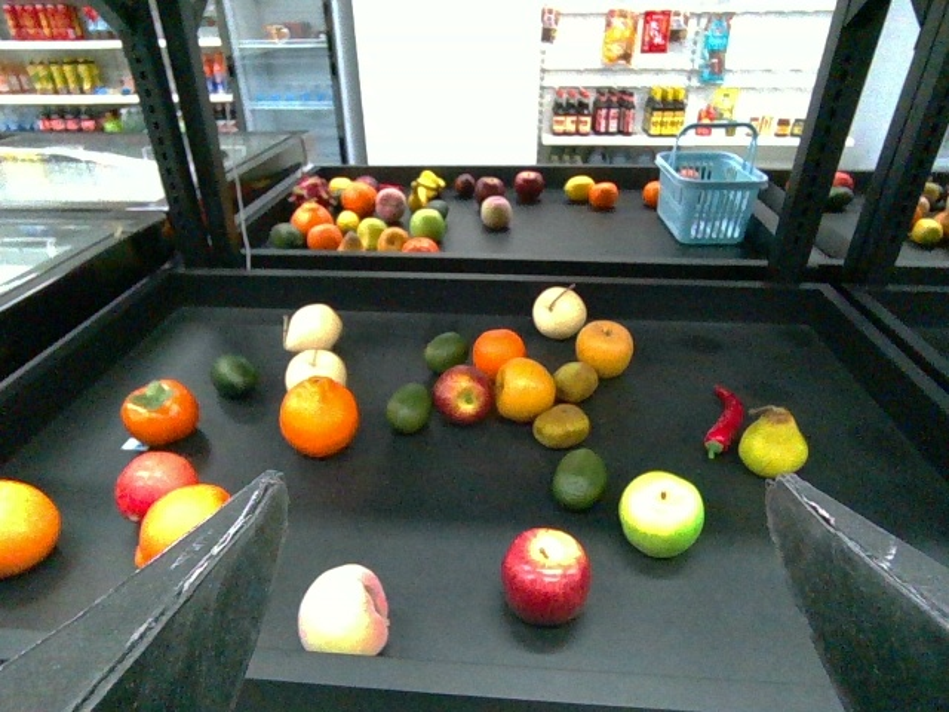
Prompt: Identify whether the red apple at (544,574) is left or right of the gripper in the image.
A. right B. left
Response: A.

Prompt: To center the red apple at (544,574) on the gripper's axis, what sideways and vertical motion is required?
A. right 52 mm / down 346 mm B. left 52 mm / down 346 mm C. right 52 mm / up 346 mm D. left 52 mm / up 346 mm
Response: A.

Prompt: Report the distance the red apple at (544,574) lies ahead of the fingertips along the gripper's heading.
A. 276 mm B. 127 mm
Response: A.

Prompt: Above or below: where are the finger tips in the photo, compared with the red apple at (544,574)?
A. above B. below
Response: A.

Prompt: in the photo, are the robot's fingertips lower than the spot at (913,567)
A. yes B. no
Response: B.

